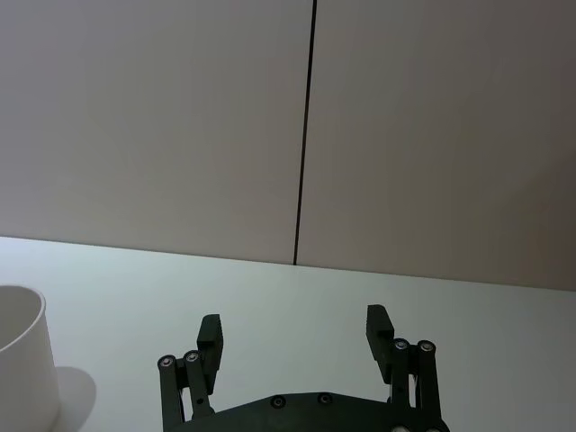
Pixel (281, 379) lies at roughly 390 millimetres from the camera.
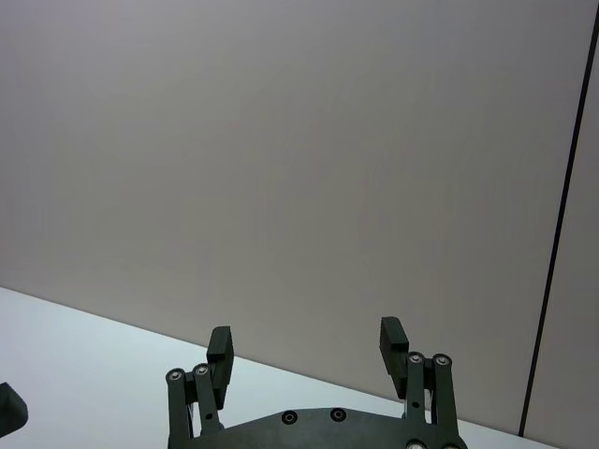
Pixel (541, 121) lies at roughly 370 millimetres from the camera.
